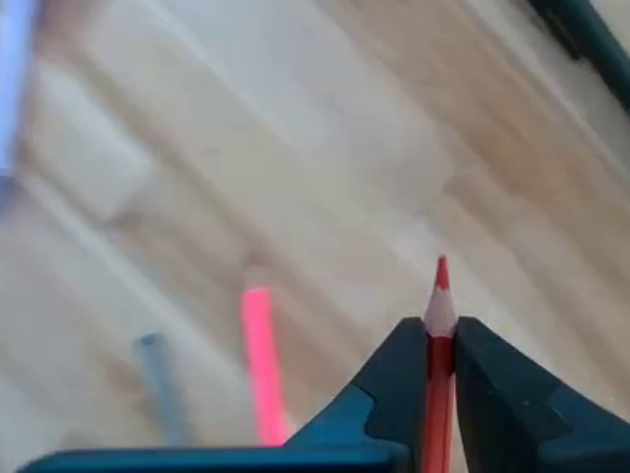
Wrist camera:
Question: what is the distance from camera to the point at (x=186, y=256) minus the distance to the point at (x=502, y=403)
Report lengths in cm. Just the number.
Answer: 15.7

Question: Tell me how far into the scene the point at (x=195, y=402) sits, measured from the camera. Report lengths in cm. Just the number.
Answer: 24.1

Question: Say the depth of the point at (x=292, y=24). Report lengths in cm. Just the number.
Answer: 18.3

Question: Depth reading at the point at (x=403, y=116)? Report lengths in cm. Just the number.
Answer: 17.9

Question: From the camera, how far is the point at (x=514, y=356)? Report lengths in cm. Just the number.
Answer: 8.0

